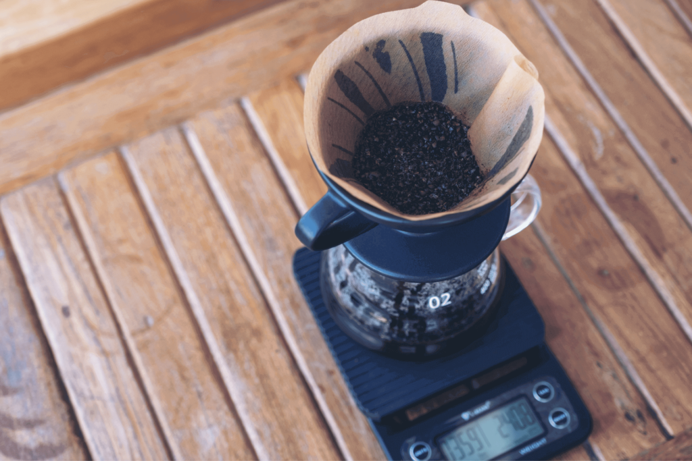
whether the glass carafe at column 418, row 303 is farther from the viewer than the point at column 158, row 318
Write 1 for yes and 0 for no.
0
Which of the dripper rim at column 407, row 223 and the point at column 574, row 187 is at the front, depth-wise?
The dripper rim at column 407, row 223
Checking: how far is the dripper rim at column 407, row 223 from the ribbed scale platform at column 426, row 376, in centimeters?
Roughly 18.3 centimeters
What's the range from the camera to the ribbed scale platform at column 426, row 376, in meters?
Roughly 0.458 meters
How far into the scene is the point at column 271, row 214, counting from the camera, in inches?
Roughly 20.8 inches
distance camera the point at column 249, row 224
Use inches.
Roughly 20.7 inches
